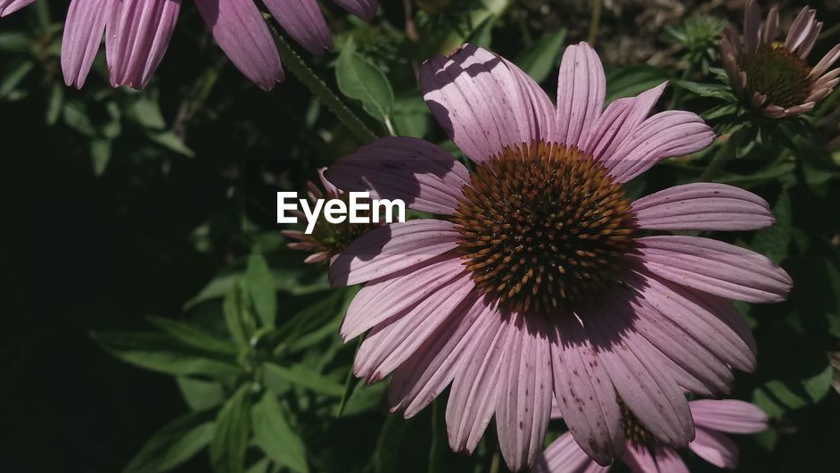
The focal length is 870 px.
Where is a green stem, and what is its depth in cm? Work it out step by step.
Position in the image: (323, 91)
Edges: (271, 32), (371, 141)
Apparent size = sqrt((371 - 271)^2 + (141 - 32)^2) = 148 px
Real size ≈ 3.0 cm
Depth = focal length * real size / apparent size = 870 * 3.0 / 148 = 17.6 cm
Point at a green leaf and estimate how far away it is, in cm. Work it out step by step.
Position in the image: (164, 354)
Edges: (92, 336), (237, 371)
Apparent size = sqrt((237 - 92)^2 + (371 - 336)^2) = 149 px
Real size ≈ 3.9 cm
Depth = focal length * real size / apparent size = 870 * 3.9 / 149 = 22.8 cm
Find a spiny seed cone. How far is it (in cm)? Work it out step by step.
Position in the image: (544, 227)
Edges: (465, 193), (621, 261)
Apparent size = sqrt((621 - 465)^2 + (261 - 193)^2) = 170 px
Real size ≈ 3.3 cm
Depth = focal length * real size / apparent size = 870 * 3.3 / 170 = 16.9 cm
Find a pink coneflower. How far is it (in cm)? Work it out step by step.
Position in the image: (548, 263)
Edges: (333, 167), (751, 352)
Apparent size = sqrt((751 - 333)^2 + (352 - 167)^2) = 457 px
Real size ≈ 8.7 cm
Depth = focal length * real size / apparent size = 870 * 8.7 / 457 = 16.6 cm
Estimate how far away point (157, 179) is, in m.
0.315
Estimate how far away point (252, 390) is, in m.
0.231
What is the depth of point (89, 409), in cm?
32.0
